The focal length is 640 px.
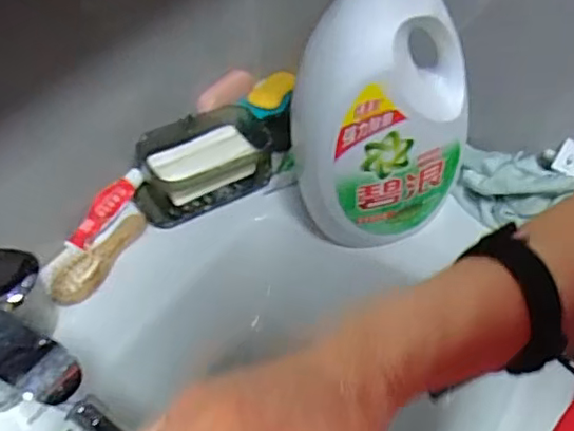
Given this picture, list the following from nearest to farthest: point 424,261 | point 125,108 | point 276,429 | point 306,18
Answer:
point 276,429 → point 424,261 → point 125,108 → point 306,18

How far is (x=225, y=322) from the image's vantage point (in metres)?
0.69

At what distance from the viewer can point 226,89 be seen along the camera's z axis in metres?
0.80

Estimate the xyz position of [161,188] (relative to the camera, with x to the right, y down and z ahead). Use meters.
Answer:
(-0.125, -0.026, 0.693)

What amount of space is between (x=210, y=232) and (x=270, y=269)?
0.248 ft

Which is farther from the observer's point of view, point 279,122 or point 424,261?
point 279,122

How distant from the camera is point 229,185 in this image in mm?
726

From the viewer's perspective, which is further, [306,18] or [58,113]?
[306,18]

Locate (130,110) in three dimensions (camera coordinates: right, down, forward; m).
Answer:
(-0.173, -0.117, 0.773)

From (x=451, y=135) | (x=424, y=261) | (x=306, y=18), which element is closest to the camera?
(x=451, y=135)

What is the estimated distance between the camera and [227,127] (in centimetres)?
74.4

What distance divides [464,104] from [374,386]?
0.40 metres

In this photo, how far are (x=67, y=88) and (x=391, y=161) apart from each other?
0.37 metres

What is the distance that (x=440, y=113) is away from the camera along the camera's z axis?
1.933ft

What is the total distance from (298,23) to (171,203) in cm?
35.0

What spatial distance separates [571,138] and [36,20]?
567mm

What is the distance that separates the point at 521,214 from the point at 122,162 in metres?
0.46

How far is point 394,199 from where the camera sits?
628 millimetres

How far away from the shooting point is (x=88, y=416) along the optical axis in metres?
0.47

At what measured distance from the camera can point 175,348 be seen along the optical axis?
673mm

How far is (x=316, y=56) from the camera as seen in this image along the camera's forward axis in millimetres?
601

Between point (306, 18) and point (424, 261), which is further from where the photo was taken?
point (306, 18)

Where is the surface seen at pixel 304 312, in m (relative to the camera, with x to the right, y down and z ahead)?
(0.021, 0.107, 0.702)
